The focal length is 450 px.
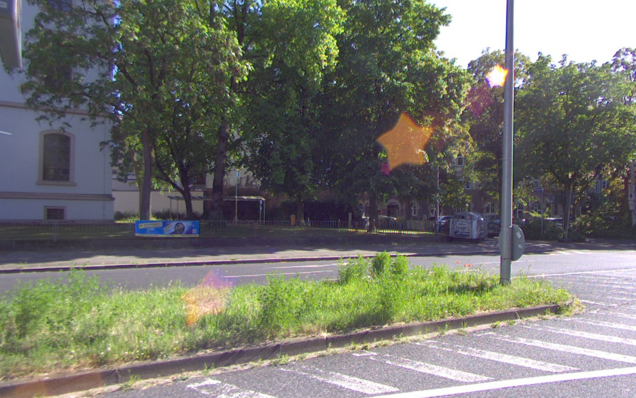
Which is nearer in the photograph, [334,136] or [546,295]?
[546,295]

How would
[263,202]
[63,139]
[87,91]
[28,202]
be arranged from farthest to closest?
[263,202] > [63,139] > [28,202] > [87,91]

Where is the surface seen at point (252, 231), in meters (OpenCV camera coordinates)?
(-2.91, 1.37, 19.86)

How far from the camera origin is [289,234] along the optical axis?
2040cm

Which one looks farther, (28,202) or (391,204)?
(391,204)

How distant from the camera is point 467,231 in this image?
23949mm

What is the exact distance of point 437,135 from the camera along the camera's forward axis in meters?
24.5

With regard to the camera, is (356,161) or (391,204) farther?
(391,204)

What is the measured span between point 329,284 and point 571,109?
85.6ft

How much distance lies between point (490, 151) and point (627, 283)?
39.6 metres

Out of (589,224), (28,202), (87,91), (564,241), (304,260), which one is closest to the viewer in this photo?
(304,260)

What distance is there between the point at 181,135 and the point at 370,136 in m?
10.1

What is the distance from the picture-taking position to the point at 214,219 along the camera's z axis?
21.6 m

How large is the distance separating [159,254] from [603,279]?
42.5 feet

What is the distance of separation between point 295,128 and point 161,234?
7.87 metres

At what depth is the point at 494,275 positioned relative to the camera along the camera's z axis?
8.06 m

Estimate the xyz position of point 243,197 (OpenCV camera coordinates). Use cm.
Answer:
(-756, -13, 4566)

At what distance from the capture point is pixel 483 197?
224 feet

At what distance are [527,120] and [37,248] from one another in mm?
26242

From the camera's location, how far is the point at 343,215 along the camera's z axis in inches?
1639

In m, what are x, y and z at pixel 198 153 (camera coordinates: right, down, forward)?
(-6.18, -2.28, 23.46)

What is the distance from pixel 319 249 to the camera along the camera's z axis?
17.6 metres

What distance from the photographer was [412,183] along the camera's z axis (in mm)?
23752
